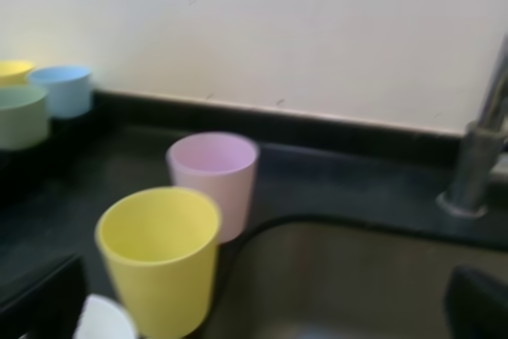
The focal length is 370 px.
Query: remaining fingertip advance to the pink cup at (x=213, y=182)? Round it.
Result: roughly 18 centimeters
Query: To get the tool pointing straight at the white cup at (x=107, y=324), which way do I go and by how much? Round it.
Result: left 8 centimeters; down 8 centimeters
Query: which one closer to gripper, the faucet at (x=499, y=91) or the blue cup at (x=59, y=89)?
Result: the faucet
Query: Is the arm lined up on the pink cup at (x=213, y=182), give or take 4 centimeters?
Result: no
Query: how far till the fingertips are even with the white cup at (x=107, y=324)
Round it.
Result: roughly 4 centimeters
